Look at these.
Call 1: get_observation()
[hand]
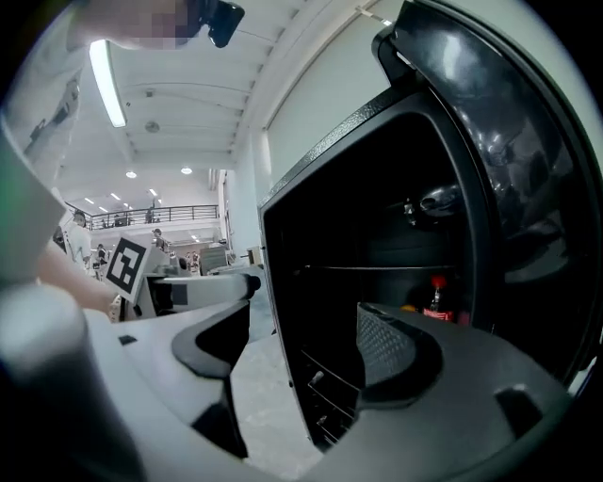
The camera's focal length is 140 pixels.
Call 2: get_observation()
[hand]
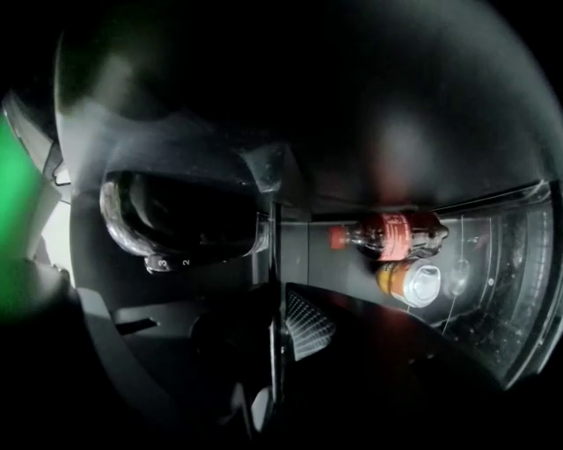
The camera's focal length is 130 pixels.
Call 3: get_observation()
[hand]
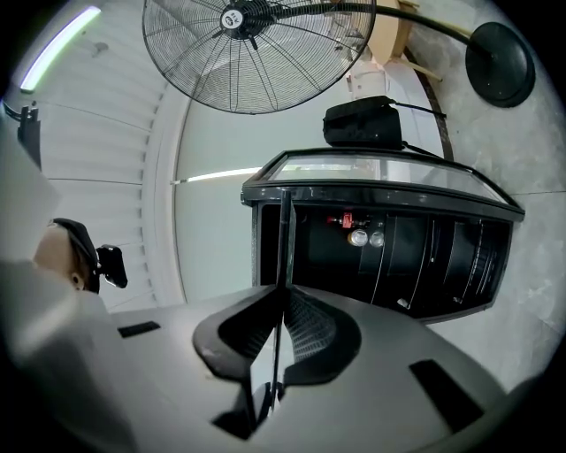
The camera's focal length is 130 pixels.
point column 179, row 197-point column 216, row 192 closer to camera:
point column 216, row 192
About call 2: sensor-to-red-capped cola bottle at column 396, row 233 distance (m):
0.12
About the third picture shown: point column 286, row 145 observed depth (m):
0.95
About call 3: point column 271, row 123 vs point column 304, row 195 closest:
point column 304, row 195
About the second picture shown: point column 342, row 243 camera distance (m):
0.16
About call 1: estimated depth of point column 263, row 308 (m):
1.35
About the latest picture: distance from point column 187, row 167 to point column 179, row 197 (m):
0.39
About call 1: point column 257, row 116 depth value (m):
1.53
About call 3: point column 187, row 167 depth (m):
1.33
